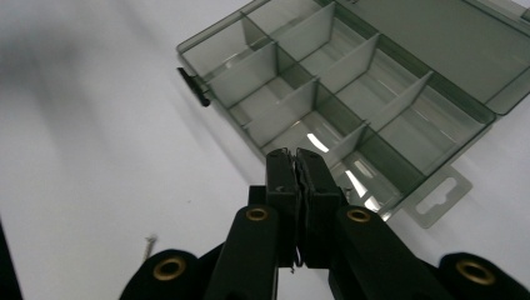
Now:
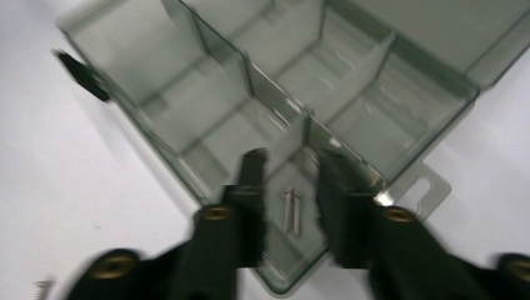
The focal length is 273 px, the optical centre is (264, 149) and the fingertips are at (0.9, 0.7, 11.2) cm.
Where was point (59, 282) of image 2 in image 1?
[160, 240]
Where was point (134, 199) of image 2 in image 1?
[218, 182]
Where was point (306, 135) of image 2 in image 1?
[358, 143]
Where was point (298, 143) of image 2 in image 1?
[351, 148]
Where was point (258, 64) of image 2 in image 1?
[327, 87]
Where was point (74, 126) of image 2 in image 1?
[170, 124]
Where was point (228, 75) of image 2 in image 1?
[301, 93]
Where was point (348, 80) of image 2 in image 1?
[392, 104]
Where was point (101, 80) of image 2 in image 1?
[205, 90]
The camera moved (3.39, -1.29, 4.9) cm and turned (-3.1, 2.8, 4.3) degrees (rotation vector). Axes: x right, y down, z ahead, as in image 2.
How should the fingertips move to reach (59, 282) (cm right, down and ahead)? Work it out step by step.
In image 1: (160, 240)
Lens distortion: small
Corrected for the turn = (160, 240) rotated by (3.1, -2.8, -4.3) degrees = (153, 233)
Disparity in x = 153 - 59 = 94 px
Pixels from centre = 153 - 264 = -111 px
Depth = (focal length * move right - pixels from centre * move ahead) / disparity = (273 * 3.39 - (-111) * 4.9) / 94 = (925.47 - (-543.9)) / 94 = 1469.37 / 94 = 15.6 cm
Right of the camera ~ -11.9 cm
Down from the camera ~ 7.6 cm
Offset = (right, down, depth) - fingertips = (-11.9, 7.6, 15.6) - (0.9, 0.7, 11.2) = (-12.8, 6.9, 4.4) cm
Would closing now pinch that exact spot? no
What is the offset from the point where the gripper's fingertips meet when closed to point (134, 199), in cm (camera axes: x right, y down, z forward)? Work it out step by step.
In image 1: (218, 182)
Lens distortion: small
Corrected for the turn = (218, 182) rotated by (3.1, -2.8, -4.3) degrees = (207, 171)
Disparity in x = 207 - 134 = 73 px
Pixels from centre = 207 - 264 = -57 px
Depth = (focal length * move right - pixels from centre * move ahead) / disparity = (273 * 3.39 - (-57) * 4.9) / 73 = (925.47 - (-279.3)) / 73 = 1204.77 / 73 = 16.5 cm
Right of the camera = (x - centre x) * depth / focal length = (134 - 264) * 16.5 / 273 = -7.9 cm
Down from the camera = (y - centre y) * depth / focal length = (199 - 149) * 16.5 / 273 = 3.0 cm
Offset = (right, down, depth) - fingertips = (-7.9, 3.0, 16.5) - (0.9, 0.7, 11.2) = (-8.8, 2.3, 5.3) cm
Would closing now pinch that exact spot? no
